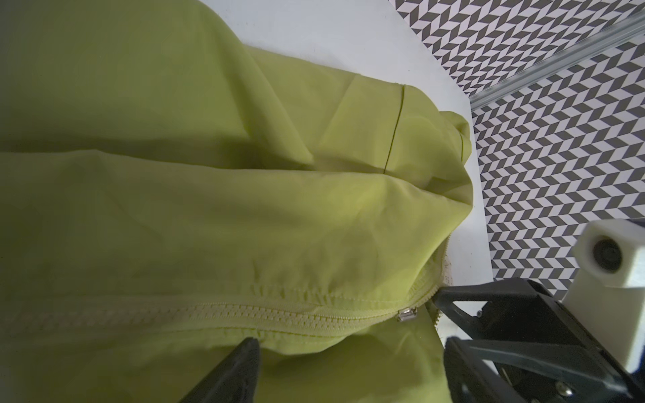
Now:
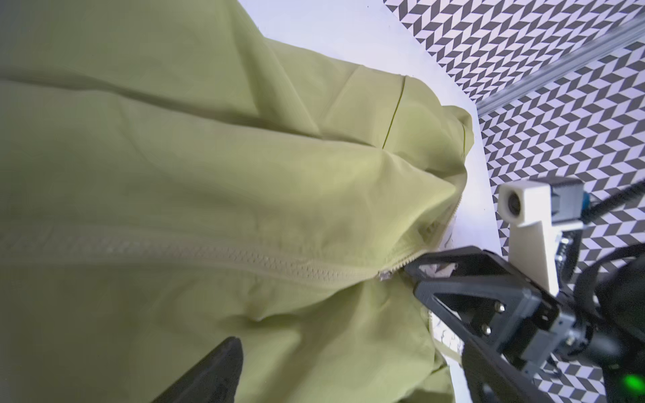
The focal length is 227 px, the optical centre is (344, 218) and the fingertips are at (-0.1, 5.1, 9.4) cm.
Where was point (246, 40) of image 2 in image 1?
[233, 64]
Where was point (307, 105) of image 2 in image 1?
[300, 129]
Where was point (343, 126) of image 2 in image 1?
[342, 146]
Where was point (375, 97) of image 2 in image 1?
[374, 112]
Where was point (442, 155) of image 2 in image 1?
[445, 167]
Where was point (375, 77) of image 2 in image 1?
[372, 88]
